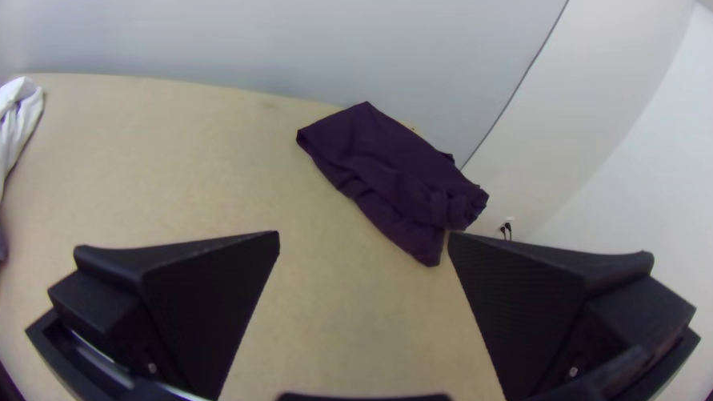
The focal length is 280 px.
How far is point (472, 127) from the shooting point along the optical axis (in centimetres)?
71.0

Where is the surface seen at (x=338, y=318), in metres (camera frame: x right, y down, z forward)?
(-0.019, 0.123, 0.269)

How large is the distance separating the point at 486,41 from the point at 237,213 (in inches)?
23.98

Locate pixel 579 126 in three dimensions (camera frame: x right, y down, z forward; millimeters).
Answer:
(814, -242, 729)

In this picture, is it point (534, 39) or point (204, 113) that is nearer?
point (204, 113)

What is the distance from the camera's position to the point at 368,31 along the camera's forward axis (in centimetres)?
46.2

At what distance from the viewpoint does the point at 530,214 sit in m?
1.203

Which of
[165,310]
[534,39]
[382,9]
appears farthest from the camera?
[534,39]

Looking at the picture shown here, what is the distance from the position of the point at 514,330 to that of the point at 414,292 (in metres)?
0.263

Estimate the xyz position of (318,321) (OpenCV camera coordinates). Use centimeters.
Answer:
(-3.9, 12.4, 26.0)

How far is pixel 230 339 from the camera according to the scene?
72 mm

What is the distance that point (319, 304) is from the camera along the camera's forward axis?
0.893ft

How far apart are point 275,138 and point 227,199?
13.7 centimetres

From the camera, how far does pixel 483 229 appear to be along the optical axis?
1.192 meters

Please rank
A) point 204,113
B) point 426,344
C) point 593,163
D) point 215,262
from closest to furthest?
point 215,262
point 426,344
point 204,113
point 593,163

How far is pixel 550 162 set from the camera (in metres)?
0.874

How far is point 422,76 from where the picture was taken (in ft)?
1.837

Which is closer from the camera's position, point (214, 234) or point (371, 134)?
point (214, 234)

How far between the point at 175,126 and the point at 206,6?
0.240 m

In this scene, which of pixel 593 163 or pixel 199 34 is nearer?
pixel 199 34

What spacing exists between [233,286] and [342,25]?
51.3 centimetres

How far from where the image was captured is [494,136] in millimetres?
717

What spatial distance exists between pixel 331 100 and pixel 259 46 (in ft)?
0.654
